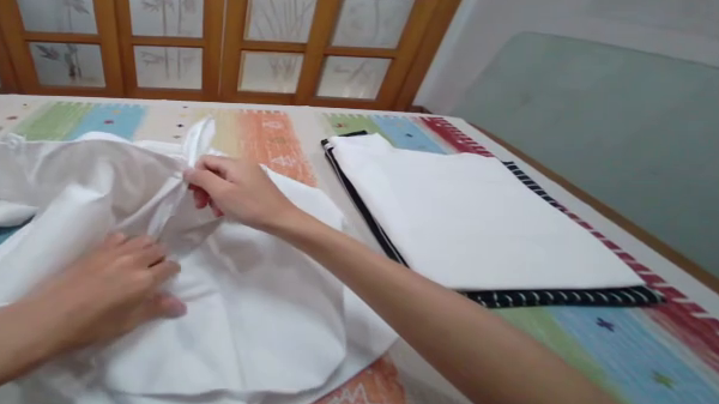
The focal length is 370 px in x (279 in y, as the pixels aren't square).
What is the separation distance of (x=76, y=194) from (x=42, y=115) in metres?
0.532

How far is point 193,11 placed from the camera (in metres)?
1.627

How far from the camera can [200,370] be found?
32.0 centimetres

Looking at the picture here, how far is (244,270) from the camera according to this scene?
431 millimetres

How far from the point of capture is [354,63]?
220.2cm

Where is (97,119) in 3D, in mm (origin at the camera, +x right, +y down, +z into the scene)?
(-502, -199, 610)

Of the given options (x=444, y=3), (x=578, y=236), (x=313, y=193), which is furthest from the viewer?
(x=444, y=3)

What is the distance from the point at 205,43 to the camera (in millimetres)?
1825

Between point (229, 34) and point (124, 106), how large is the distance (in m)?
1.461

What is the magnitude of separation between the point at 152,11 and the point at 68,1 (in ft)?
1.450

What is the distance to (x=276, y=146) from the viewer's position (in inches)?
27.01

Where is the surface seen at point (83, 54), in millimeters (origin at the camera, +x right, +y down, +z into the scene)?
(-1502, -1068, 1613)

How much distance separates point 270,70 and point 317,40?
1.186 ft

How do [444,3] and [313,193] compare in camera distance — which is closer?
[313,193]

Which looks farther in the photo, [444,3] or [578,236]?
[444,3]

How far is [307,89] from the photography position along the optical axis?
2267 mm

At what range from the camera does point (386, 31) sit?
2041mm

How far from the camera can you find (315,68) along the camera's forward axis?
2144mm

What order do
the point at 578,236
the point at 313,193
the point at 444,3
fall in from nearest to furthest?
the point at 313,193, the point at 578,236, the point at 444,3

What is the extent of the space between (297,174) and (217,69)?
5.916 feet

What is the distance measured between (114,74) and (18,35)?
0.586 meters

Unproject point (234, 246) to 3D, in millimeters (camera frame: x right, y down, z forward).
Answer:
(-143, 74, 450)
